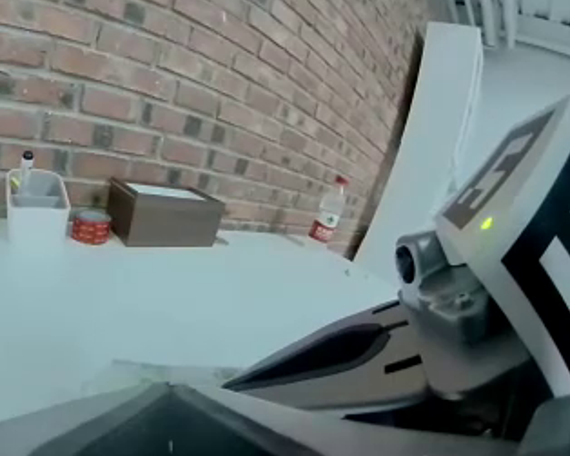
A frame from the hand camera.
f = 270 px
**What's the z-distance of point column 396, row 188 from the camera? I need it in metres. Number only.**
1.406

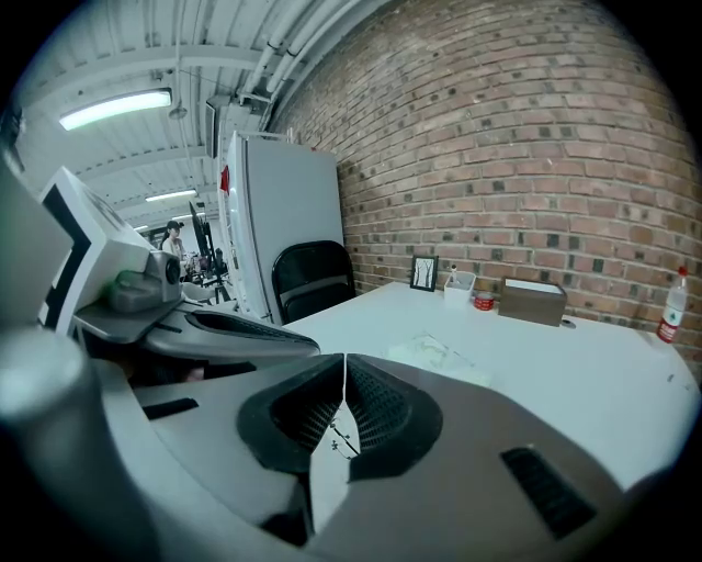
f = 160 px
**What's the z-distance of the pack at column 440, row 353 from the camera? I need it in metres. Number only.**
0.237

